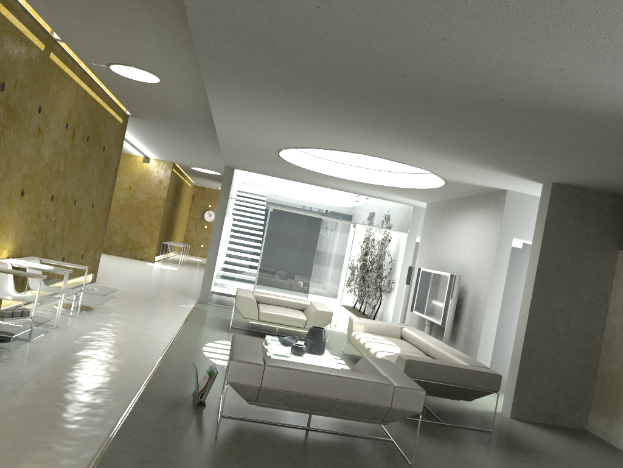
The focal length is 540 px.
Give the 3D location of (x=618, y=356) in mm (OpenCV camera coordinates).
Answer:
(3364, 1337, 5914)

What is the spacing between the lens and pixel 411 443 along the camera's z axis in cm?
455

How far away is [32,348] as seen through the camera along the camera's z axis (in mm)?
5201

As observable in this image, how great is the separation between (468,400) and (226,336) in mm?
3504

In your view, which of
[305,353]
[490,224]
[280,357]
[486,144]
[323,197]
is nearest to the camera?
[486,144]

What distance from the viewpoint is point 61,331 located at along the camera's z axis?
6089 mm

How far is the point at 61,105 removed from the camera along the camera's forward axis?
7023 mm

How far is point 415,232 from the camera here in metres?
11.1

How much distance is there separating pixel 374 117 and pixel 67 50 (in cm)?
440

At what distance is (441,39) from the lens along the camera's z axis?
2931mm

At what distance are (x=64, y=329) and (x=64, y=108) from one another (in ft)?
9.66

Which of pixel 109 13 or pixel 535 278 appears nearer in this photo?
pixel 109 13

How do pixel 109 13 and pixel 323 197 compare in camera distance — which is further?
pixel 323 197

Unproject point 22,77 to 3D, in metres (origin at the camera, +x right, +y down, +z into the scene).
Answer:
(-3.09, -1.67, 5.78)

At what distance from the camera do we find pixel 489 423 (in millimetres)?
5678

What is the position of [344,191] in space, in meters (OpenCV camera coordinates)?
(0.67, -0.86, 10.92)

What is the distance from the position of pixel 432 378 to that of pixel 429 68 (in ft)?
10.3

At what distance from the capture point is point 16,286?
6.69m

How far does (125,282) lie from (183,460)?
28.0 ft

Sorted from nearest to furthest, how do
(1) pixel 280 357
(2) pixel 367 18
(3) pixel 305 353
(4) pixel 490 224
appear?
(2) pixel 367 18, (1) pixel 280 357, (3) pixel 305 353, (4) pixel 490 224

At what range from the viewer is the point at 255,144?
743 centimetres

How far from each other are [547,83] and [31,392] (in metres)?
4.18

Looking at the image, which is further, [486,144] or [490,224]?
[490,224]
